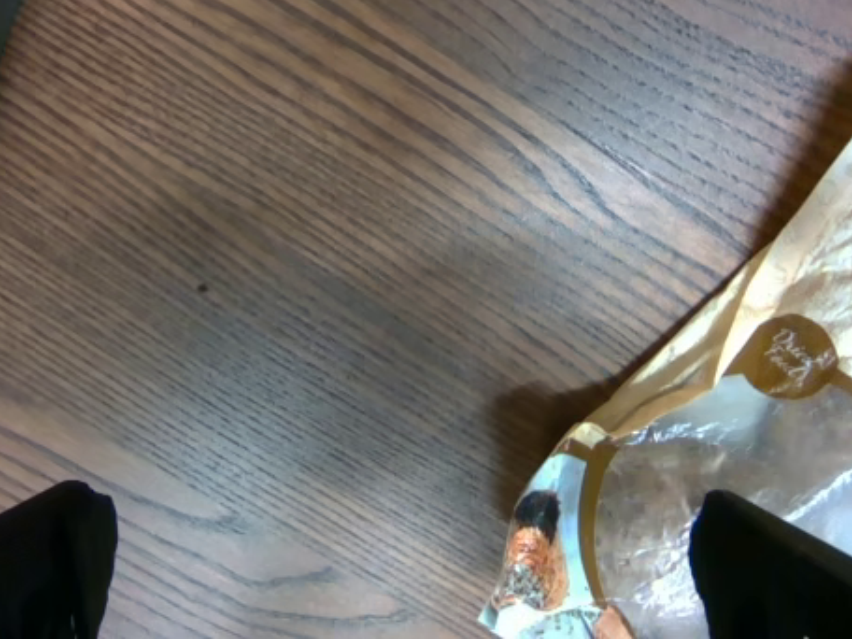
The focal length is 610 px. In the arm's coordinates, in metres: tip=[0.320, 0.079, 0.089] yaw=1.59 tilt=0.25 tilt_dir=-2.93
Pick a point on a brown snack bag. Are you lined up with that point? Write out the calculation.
Brown snack bag: at (802, 406)
Where the gripper would land: (410, 345)
Gap right in the picture ~ 0.105 m
Gap up in the picture ~ -0.006 m
Picture right, in the arm's axes = (cos(yaw), sin(yaw)) = (cos(1.59), sin(1.59)) = (-0.019, 1.000)
Picture up, in the arm's axes = (-sin(yaw), cos(yaw)) = (-1.000, -0.019)
Move = gap right * picture right + gap up * picture up = 0.105 * (-0.019, 1.000) + (-0.006) * (-1.000, -0.019) = (0.004, 0.105) m
Target = tip + move = (0.320, 0.079) + (0.004, 0.105) = (0.324, 0.184) m
Distance to move = sqrt(0.004**2 + 0.105**2) = 0.105 m
Lined up (within 0.02 m)? 0.105 >= 0.02, so no
